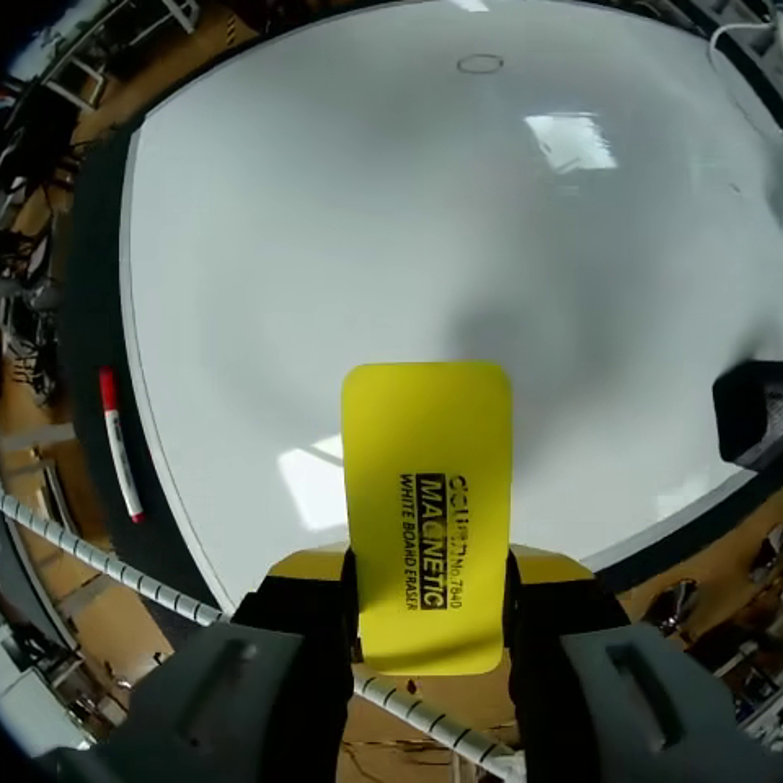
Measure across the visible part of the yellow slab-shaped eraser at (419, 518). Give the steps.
True size: about 4.3 cm
Edges: (349, 518), (508, 518)
Apparent size = 508 - 349 = 159 px
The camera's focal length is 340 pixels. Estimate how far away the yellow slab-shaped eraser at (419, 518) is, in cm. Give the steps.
Distance from the camera = focal length * true size / apparent size = 340 * 4.3 / 159 = 9.2 cm
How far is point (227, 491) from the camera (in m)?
0.22
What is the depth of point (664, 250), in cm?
20.0
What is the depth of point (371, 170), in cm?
19.9
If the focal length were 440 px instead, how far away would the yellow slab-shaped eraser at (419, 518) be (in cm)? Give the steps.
Distance from the camera = focal length * true size / apparent size = 440 * 4.3 / 159 = 11.9 cm
